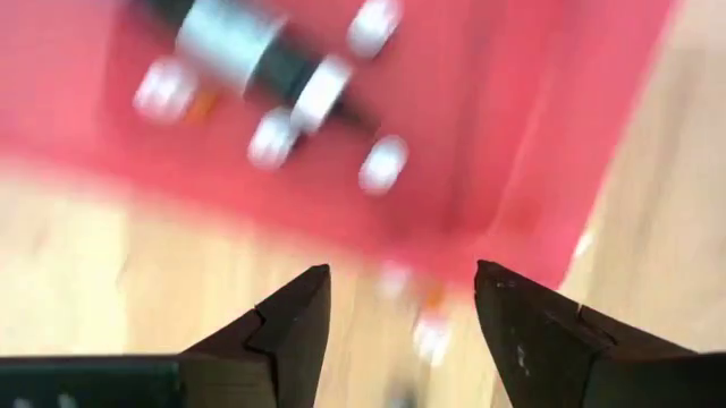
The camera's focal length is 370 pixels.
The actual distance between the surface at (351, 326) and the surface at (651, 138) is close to twenty-one centimetres.
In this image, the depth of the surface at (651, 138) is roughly twenty-one centimetres.
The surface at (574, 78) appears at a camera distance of twenty centimetres.
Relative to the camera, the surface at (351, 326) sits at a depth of twenty-three centimetres.
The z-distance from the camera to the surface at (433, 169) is twenty-one centimetres.
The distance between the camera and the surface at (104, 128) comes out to twenty-one centimetres.
